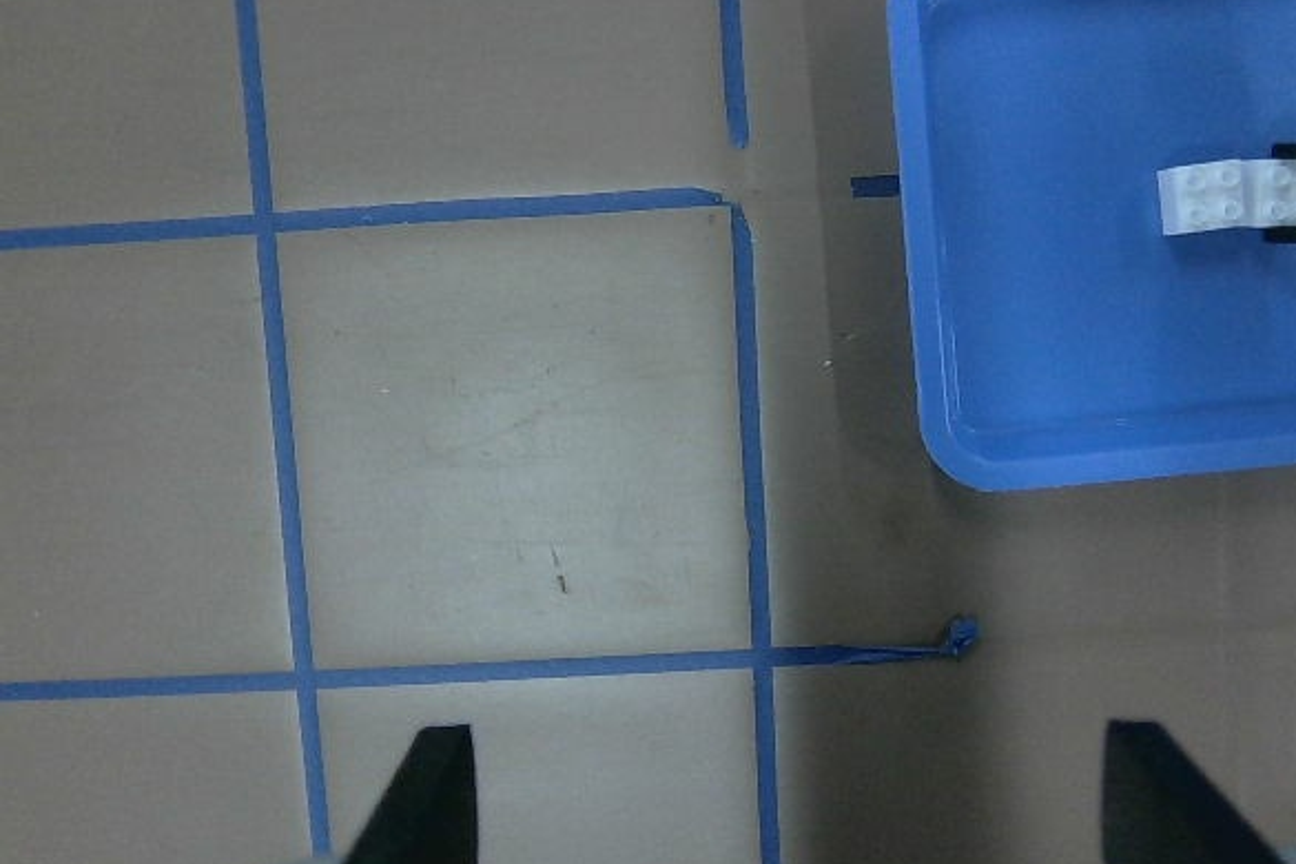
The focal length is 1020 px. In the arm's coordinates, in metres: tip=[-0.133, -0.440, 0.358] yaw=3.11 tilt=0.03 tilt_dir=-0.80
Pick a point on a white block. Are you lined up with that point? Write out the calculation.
White block: at (1237, 193)
Spot straight below the gripper: (754, 414)
Error right in the image ≈ 0.231 m
Error up in the image ≈ 0.109 m
Image right, in the arm's axes = (cos(yaw), sin(yaw)) = (cos(3.11), sin(3.11)) = (-1.000, 0.032)
Image up, in the arm's axes = (-sin(yaw), cos(yaw)) = (-0.032, -1.000)
Move = error right × image right + error up × image up = 0.231 × (-1.000, 0.032) + 0.109 × (-0.032, -1.000) = (-0.234, -0.102) m
Target = tip + move = (-0.133, -0.440) + (-0.234, -0.102) = (-0.367, -0.542) m
Distance to move = √((-0.234)² + (-0.102)²) = 0.255 m
Lined up (within 0.02 m)? 0.255 ≥ 0.02, so no
